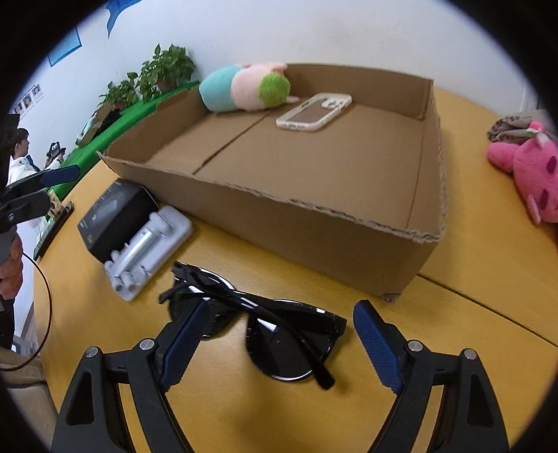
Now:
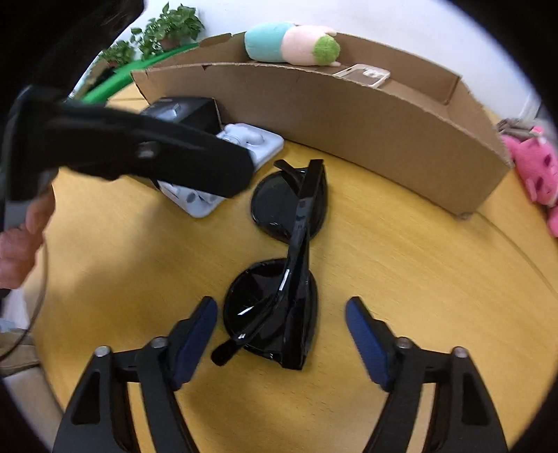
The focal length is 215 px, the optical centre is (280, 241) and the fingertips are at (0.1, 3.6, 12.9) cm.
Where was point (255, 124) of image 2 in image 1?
[175, 209]
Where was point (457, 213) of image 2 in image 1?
[380, 295]
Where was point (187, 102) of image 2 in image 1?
[128, 191]
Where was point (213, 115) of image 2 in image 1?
[149, 200]
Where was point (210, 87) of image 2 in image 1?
[145, 177]
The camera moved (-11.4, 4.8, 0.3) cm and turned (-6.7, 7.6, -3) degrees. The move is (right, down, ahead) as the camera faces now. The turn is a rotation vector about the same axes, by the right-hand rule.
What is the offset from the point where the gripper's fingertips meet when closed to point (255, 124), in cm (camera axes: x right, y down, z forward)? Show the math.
Same point in image 1: (175, 209)
Lens distortion: too large to triangulate
Estimated depth ≈ 18.7 cm
Right of the camera ≈ -2.5 cm
Down from the camera ≈ -11.4 cm
Offset = (right, down, depth) - fingertips = (-2.5, -11.4, 18.7) - (0.1, 3.6, 12.9) = (-2.6, -15.0, 5.8) cm
Would the fingertips close on that exact spot? no
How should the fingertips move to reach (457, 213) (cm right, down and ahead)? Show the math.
Same point in image 1: (380, 295)
Lens distortion: too large to triangulate
Estimated depth ≈ 14.2 cm
Right of the camera ≈ 15.8 cm
Down from the camera ≈ -2.5 cm
Offset = (right, down, depth) - fingertips = (15.8, -2.5, 14.2) - (0.1, 3.6, 12.9) = (15.7, -6.1, 1.3) cm
Would the fingertips close on that exact spot? no
